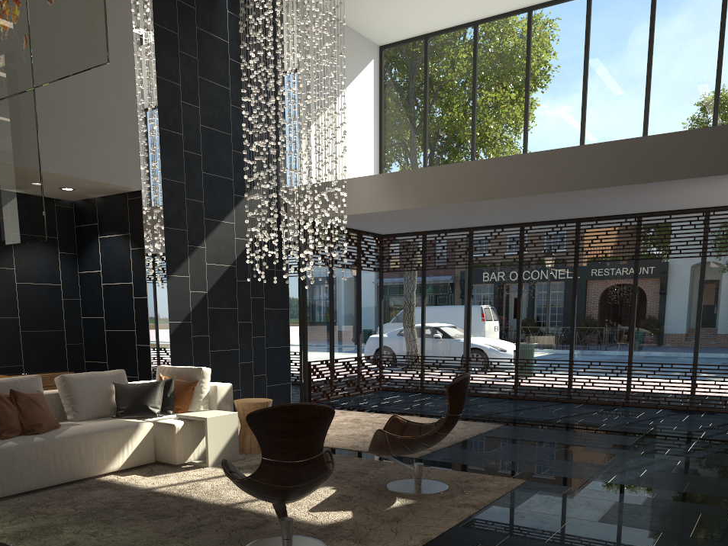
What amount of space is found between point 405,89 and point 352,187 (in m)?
3.09

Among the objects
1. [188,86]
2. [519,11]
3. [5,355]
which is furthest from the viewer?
[519,11]

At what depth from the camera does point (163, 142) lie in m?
8.25

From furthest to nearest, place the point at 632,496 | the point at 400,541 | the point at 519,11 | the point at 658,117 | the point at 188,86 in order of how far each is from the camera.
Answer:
the point at 519,11, the point at 658,117, the point at 188,86, the point at 632,496, the point at 400,541

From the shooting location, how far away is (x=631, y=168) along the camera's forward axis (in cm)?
787

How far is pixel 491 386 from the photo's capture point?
10965mm

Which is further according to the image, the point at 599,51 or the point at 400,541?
the point at 599,51

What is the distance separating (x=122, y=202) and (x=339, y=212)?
10.2ft

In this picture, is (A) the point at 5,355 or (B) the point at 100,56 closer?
(B) the point at 100,56

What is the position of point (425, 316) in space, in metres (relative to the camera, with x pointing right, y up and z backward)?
(1.08, -0.75, -11.73)

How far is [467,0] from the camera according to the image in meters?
10.9

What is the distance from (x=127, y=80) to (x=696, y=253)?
7609 millimetres

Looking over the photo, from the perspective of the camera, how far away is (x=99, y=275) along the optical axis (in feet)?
27.3

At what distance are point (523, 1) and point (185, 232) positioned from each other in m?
6.22

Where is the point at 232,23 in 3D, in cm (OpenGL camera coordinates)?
(-170, 311, -939)

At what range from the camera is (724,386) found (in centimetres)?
915

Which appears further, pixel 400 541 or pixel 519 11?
pixel 519 11

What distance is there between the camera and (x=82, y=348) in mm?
8462

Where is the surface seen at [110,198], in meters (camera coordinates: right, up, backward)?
(-3.02, 0.86, -8.20)

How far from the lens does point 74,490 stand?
492cm

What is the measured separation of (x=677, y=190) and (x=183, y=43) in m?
6.08

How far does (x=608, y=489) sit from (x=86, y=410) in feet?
15.1

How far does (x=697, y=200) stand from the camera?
889cm
